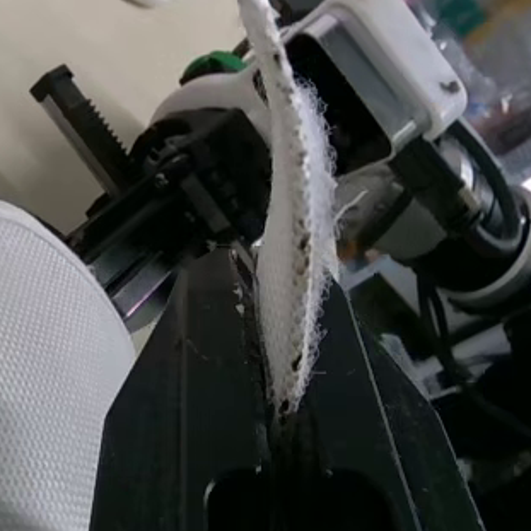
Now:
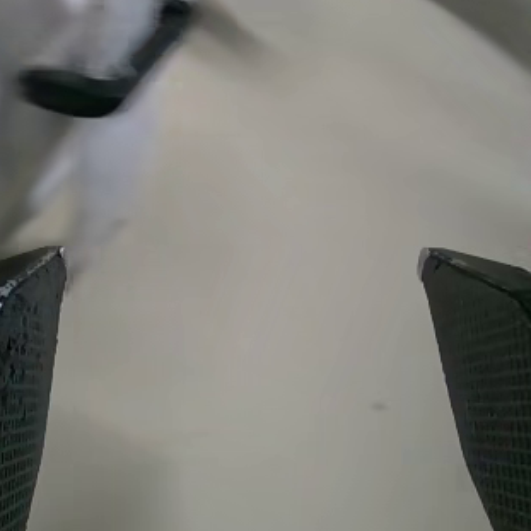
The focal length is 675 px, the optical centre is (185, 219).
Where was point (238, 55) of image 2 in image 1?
hidden
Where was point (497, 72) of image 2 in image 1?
hidden
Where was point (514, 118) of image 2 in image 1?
hidden
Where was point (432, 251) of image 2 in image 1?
on the gripper
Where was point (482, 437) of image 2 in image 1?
on the gripper
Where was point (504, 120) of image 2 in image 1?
hidden
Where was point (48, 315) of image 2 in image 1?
on the gripper
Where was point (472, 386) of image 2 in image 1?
on the gripper
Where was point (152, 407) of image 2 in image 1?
out of view
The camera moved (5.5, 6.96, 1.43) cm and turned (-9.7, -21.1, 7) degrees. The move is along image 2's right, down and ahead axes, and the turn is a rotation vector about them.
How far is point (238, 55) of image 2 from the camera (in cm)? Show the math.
Same point in image 1: hidden, so can't triangulate
Estimated depth ≈ 20.9 cm
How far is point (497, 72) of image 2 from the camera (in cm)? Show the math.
Same point in image 1: hidden, so can't triangulate
Estimated depth ≈ 27.5 cm
